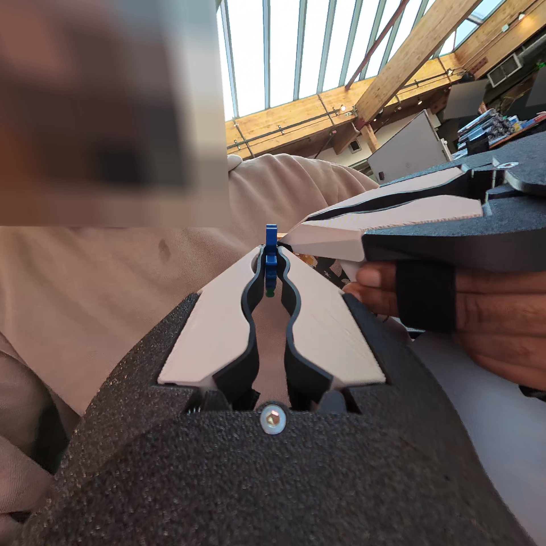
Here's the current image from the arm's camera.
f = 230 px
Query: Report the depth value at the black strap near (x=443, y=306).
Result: ~9.6 centimeters
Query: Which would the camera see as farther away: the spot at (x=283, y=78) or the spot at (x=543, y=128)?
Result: The spot at (x=283, y=78)
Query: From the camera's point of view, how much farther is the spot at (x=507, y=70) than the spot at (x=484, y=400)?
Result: ~472.2 centimeters
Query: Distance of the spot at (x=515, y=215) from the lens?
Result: ~7.3 centimeters
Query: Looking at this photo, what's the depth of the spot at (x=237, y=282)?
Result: ~10.2 centimeters
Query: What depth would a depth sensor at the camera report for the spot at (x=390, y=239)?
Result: ~9.2 centimeters
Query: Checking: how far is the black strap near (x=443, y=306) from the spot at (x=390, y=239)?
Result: ~3.7 centimeters
